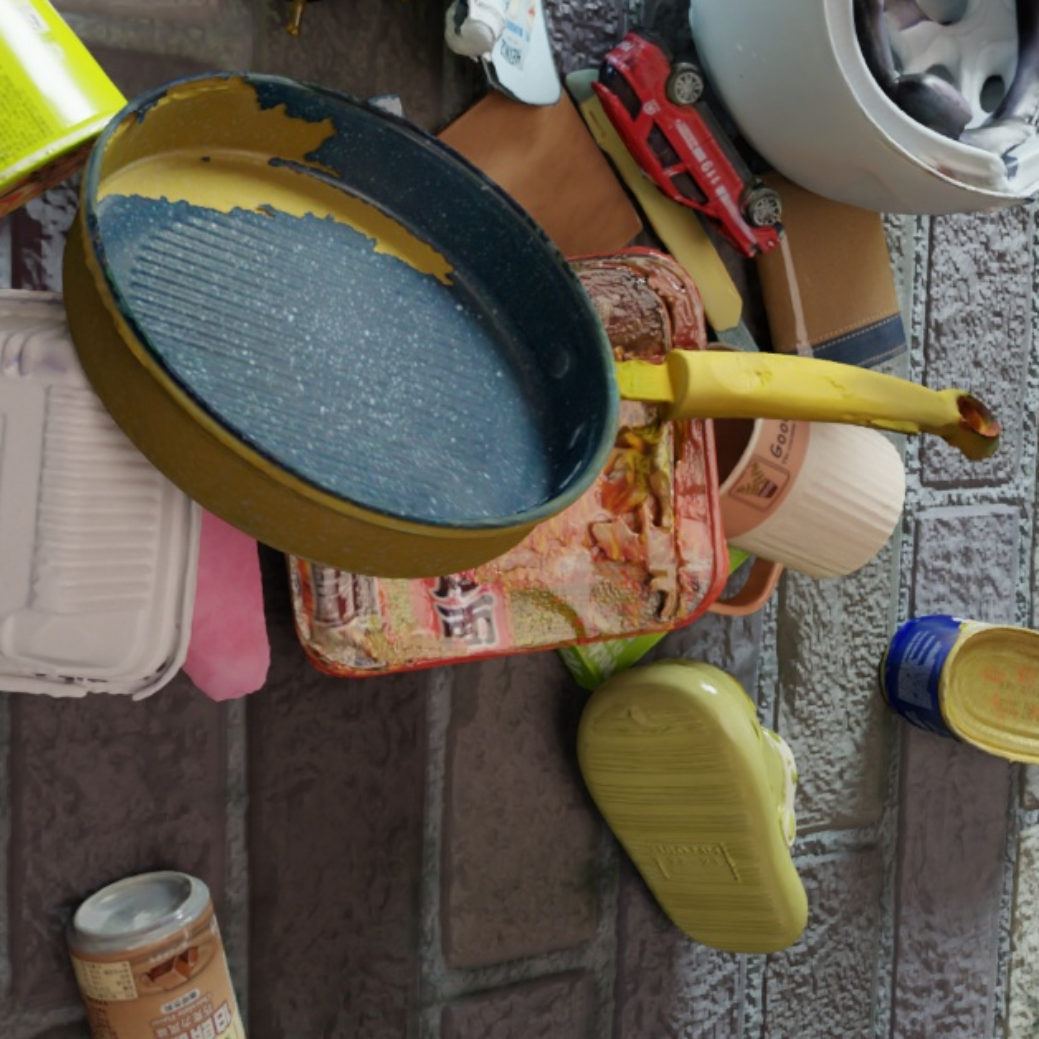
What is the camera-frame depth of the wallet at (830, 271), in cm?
78.5
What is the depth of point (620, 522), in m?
0.605
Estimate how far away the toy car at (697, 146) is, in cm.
70.4
